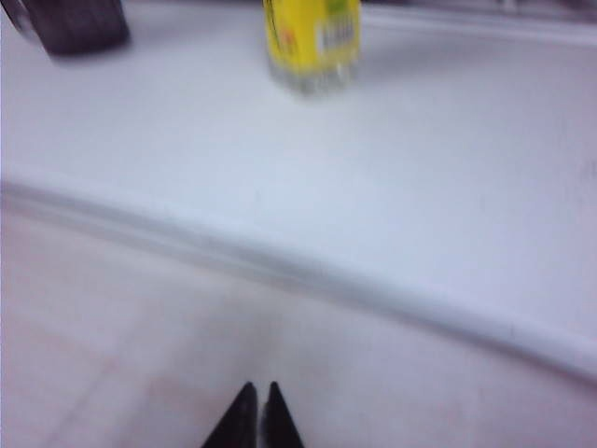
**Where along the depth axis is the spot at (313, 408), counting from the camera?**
14.1 cm

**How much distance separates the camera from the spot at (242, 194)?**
22.8 cm

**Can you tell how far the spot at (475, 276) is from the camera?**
17.6 cm

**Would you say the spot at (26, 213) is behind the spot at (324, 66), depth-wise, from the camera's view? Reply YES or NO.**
NO

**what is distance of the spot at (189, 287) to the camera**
18.3 cm

